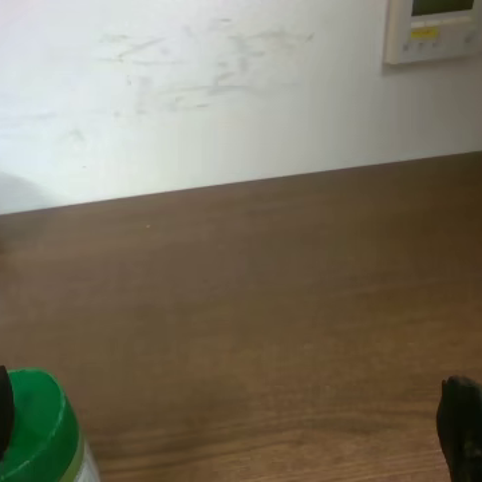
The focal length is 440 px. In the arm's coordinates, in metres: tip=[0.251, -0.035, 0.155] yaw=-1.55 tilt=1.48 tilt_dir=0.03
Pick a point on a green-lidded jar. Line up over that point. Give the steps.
Green-lidded jar: at (47, 455)
Going straight down, the gripper lands: below the image
Gap right in the image ≈ -0.083 m
Gap up in the image ≈ 0.051 m
Image right, in the arm's axes = (cos(yaw), sin(yaw)) = (cos(-1.55), sin(-1.55)) = (0.021, -1.000)
Image up, in the arm's axes = (-sin(yaw), cos(yaw)) = (1.000, 0.021)
Move = gap right × image right + gap up × image up = -0.083 × (0.021, -1.000) + 0.051 × (1.000, 0.021) = (0.049, 0.084) m
New position = tip + move = (0.251, -0.035) + (0.049, 0.084) = (0.300, 0.049) m
Distance to move = √(0.049² + 0.084²) = 0.097 m
Lined up before moving (within 0.02 m)? 0.097 ≥ 0.02, so no
